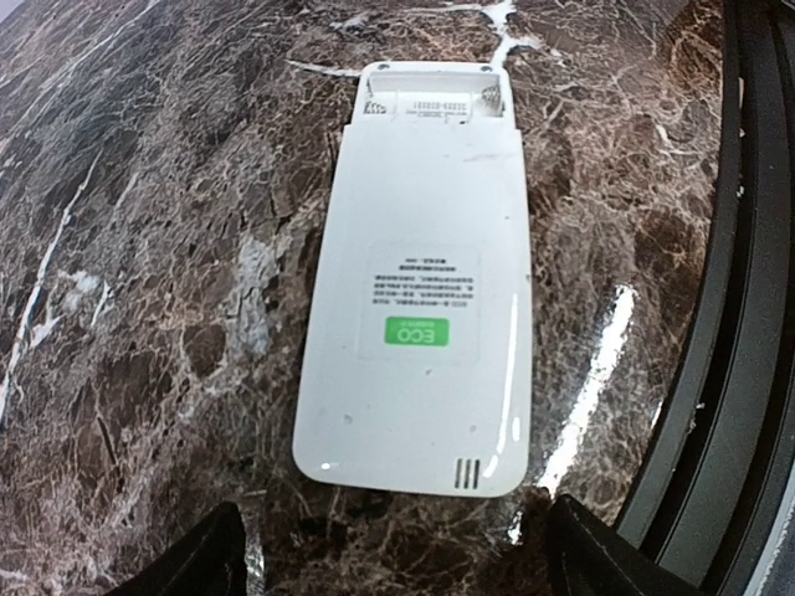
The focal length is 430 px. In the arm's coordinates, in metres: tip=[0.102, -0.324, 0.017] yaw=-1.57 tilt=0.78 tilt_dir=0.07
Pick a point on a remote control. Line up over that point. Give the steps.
Remote control: at (422, 286)
Spot straight below the gripper: (399, 520)
Gap right in the picture ≈ 0.008 m
Gap up in the picture ≈ 0.057 m
Picture right, in the arm's axes = (cos(yaw), sin(yaw)) = (cos(-1.57), sin(-1.57)) = (0.001, -1.000)
Picture up, in the arm's axes = (-sin(yaw), cos(yaw)) = (1.000, 0.001)
Move = gap right × picture right + gap up × picture up = 0.008 × (0.001, -1.000) + 0.057 × (1.000, 0.001) = (0.057, -0.008) m
Target = tip + move = (0.102, -0.324) + (0.057, -0.008) = (0.159, -0.332) m
Length of the move = √(0.057² + (-0.008)²) = 0.058 m
Lined up to begin with (within 0.02 m)? 0.058 ≥ 0.02, so no
